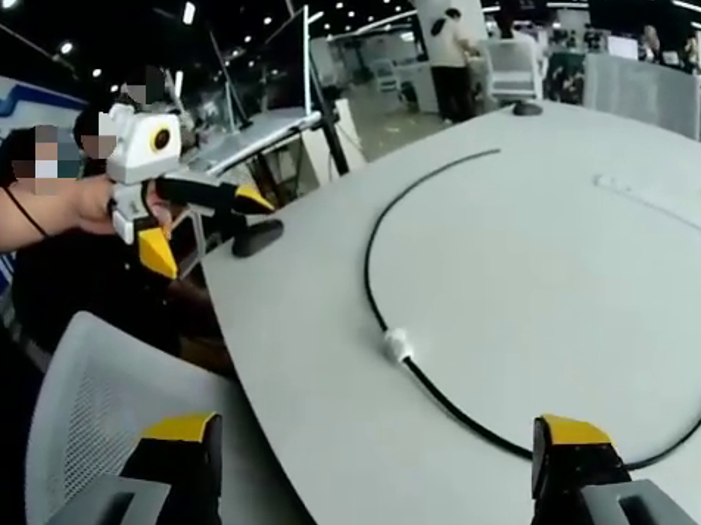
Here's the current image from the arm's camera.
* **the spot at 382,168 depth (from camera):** 64.2 centimeters
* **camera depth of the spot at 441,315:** 29.1 centimeters
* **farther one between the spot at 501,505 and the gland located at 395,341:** the gland located at 395,341
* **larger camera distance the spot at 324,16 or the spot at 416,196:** the spot at 324,16
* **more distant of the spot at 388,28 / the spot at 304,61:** the spot at 388,28
